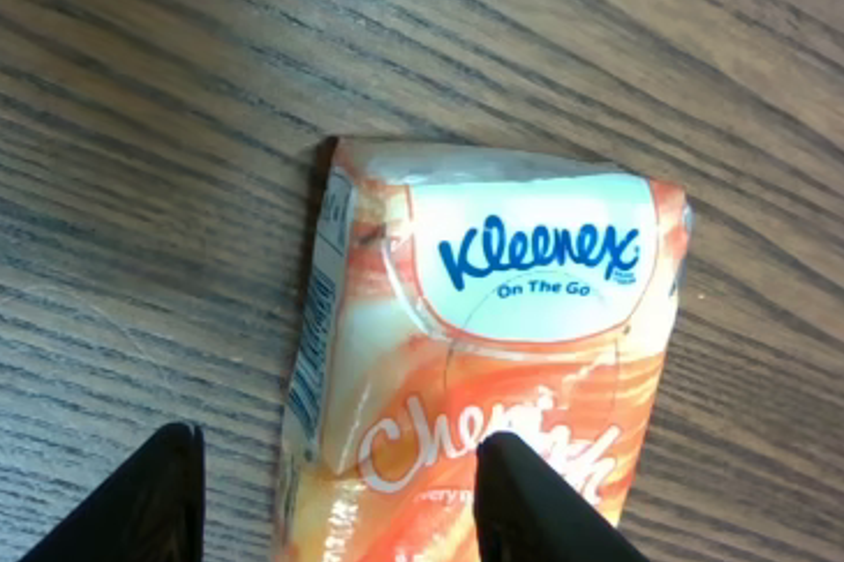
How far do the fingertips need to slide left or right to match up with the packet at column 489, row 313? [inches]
Right 0.8 inches.

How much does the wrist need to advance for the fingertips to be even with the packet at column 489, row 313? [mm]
20 millimetres.

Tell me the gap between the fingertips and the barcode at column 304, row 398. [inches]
1.0 inches.

